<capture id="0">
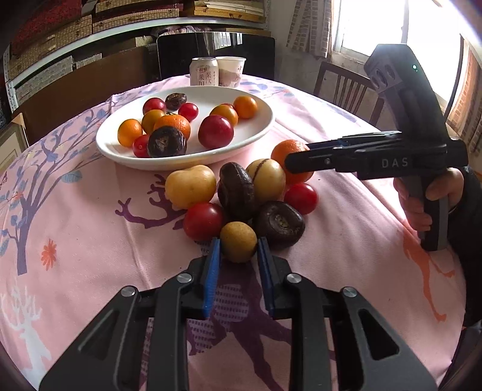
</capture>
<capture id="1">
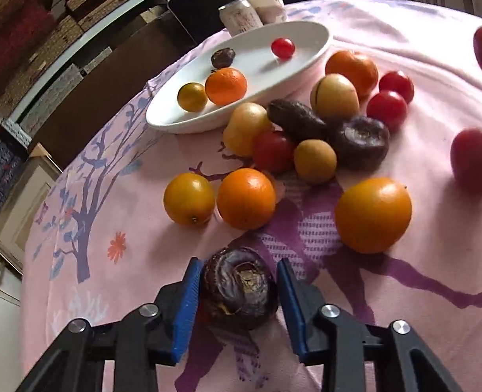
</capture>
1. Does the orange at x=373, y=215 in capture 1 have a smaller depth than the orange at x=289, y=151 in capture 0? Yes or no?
Yes.
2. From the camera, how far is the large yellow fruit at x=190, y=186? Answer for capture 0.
133 mm.
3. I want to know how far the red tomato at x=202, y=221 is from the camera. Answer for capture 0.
124 mm.
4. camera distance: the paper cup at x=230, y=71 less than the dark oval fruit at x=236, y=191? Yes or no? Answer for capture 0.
No.
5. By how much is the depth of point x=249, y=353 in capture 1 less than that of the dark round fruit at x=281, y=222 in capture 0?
26 mm.
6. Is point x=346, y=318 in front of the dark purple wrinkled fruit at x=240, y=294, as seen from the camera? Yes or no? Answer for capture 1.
Yes.
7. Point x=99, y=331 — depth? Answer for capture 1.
67 mm.
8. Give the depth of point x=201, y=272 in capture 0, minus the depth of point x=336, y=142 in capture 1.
-58 mm.
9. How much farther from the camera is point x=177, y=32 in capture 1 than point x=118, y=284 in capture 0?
828 mm.
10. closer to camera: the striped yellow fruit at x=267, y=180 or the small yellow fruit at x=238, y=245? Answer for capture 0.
The small yellow fruit.
